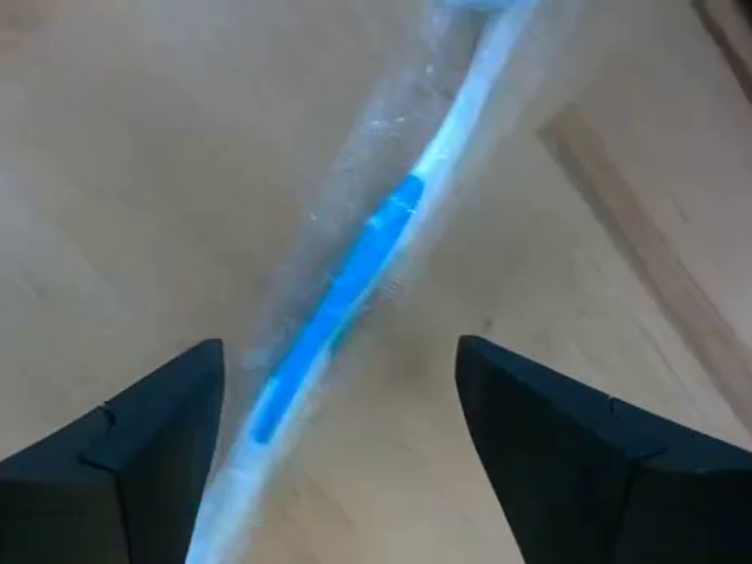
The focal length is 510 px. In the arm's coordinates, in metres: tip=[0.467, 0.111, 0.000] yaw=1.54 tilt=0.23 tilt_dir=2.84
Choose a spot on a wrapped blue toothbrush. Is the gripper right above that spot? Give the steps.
Wrapped blue toothbrush: at (342, 298)
Where the gripper would land: (347, 356)
Gap right in the image ~ -0.001 m
Gap up in the image ~ 0.014 m
Image right, in the arm's axes = (cos(yaw), sin(yaw)) = (cos(1.54), sin(1.54)) = (0.031, 1.000)
Image up, in the arm's axes = (-sin(yaw), cos(yaw)) = (-1.000, 0.031)
Move = gap right * image right + gap up * image up = -0.001 * (0.031, 1.000) + 0.014 * (-1.000, 0.031) = (-0.014, -0.001) m
New position = tip + move = (0.467, 0.111) + (-0.014, -0.001) = (0.453, 0.110) m
Distance to move = sqrt((-0.014)**2 + (-0.001)**2) = 0.014 m
Lined up (within 0.02 m)? 0.014 < 0.02, so yes
